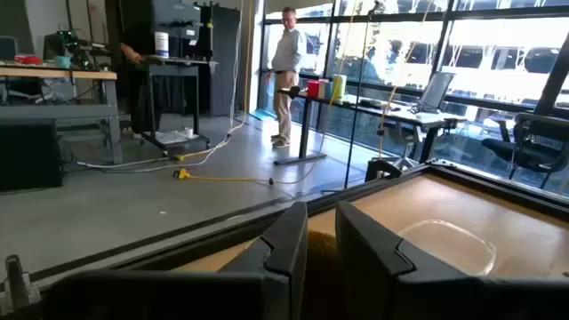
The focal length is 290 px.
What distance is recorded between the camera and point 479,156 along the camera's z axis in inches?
103.56

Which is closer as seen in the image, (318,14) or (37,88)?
(37,88)

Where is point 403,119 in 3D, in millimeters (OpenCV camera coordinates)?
(728, -273, 1801)

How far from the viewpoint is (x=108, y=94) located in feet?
7.37

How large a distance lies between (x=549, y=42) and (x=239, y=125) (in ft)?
10.36

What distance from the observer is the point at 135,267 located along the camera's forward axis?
0.31 metres

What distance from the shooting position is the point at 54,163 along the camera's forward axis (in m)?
2.00

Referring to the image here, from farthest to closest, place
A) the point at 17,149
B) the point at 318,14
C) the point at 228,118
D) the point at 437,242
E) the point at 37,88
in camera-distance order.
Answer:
the point at 228,118, the point at 318,14, the point at 37,88, the point at 17,149, the point at 437,242

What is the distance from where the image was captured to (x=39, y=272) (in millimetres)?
1277

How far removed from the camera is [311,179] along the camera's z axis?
8.111 feet

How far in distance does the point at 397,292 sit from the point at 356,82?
344.6 cm

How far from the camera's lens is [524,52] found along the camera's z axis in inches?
89.97

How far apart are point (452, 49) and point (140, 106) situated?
298.1 cm

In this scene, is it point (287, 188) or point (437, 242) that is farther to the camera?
point (287, 188)

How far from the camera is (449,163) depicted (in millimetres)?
782

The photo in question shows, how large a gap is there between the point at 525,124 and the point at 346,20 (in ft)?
8.81

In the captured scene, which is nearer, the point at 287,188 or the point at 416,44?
the point at 287,188

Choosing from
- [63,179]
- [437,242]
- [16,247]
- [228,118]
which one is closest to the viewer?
[437,242]

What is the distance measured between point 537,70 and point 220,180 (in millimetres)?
2655

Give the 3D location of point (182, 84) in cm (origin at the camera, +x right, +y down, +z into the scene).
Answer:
(-106.0, -79.3, 291.2)

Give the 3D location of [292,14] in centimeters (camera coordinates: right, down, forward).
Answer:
(6.7, -170.3, 328.7)

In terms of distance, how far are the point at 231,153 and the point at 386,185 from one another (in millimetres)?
2418

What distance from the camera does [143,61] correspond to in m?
2.42
